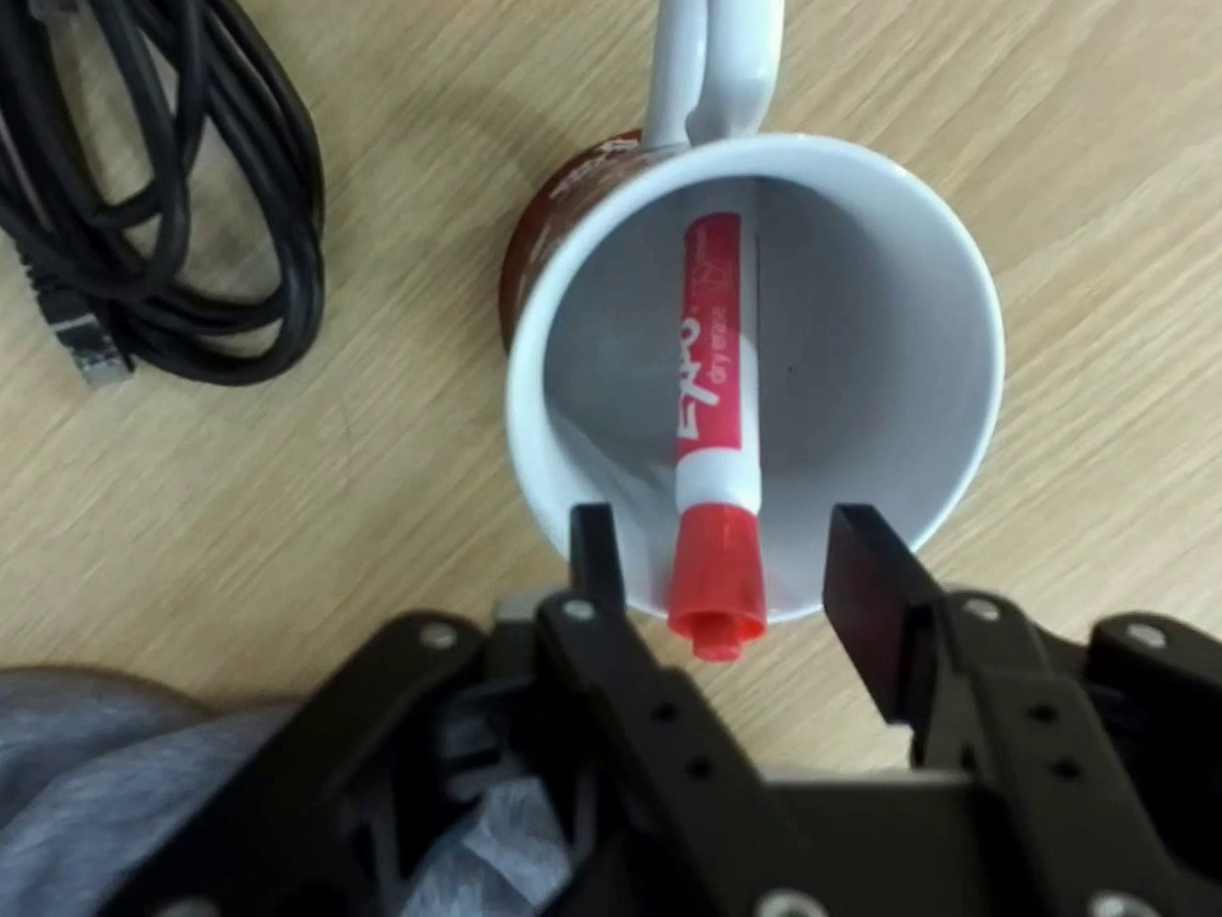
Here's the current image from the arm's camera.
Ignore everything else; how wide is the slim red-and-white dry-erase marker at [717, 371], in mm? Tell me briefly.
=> About 15 mm across.
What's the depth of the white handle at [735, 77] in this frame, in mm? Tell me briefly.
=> Somewhere near 155 mm.
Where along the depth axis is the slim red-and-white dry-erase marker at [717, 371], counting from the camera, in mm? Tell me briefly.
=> It's 182 mm away.
